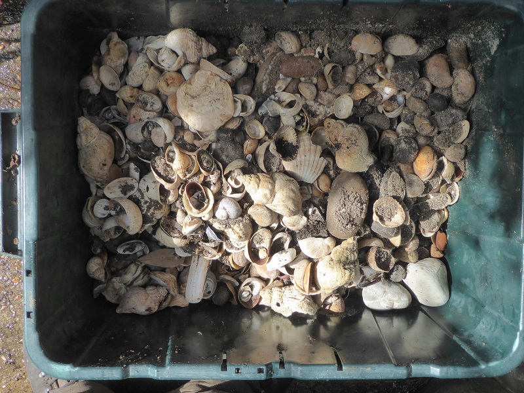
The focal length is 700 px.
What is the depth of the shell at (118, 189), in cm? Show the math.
Edges: (103, 189), (138, 186)
Physical size ≈ 4.3 cm
Size in pixels = √((138 - 103)² + (189 - 186)²) = 35 px
Distance from the camera = focal length · physical size / size in pixels = 700 · 4.3 / 35 = 86.0 cm
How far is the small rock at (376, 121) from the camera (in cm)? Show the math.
Edges: (364, 116), (389, 128)
Physical size ≈ 3.8 cm
Size in pixels = √((389 - 364)² + (128 - 116)²) = 28 px
Distance from the camera = focal length · physical size / size in pixels = 700 · 3.8 / 28 = 95.0 cm
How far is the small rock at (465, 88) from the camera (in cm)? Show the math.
Edges: (465, 68), (461, 104)
Physical size ≈ 4.5 cm
Size in pixels = √((465 - 461)² + (104 - 68)²) = 36 px
Distance from the camera = focal length · physical size / size in pixels = 700 · 4.5 / 36 = 87.5 cm
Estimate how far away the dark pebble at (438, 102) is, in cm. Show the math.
Edges: (425, 102), (448, 102)
Physical size ≈ 2.8 cm
Size in pixels = 448 - 425 = 23 px
Distance from the camera = focal length · physical size / size in pixels = 700 · 2.8 / 23 = 85.2 cm
